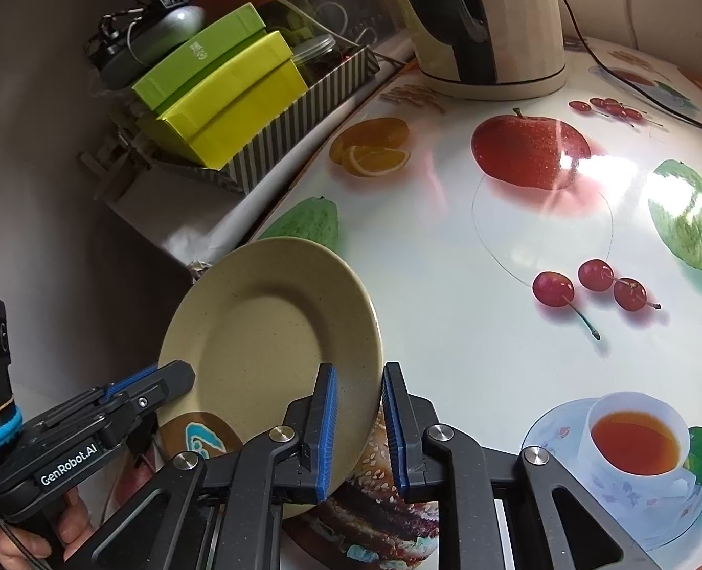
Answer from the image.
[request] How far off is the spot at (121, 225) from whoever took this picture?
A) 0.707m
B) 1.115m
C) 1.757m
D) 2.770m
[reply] A) 0.707m
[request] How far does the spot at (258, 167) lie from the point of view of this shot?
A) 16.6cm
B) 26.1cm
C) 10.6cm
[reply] B) 26.1cm
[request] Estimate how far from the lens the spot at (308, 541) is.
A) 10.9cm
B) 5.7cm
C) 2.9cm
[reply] A) 10.9cm
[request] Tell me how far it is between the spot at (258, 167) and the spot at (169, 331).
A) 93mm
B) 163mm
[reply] B) 163mm
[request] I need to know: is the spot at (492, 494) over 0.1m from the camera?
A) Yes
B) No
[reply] B) No
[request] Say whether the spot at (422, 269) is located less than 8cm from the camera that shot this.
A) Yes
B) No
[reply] B) No
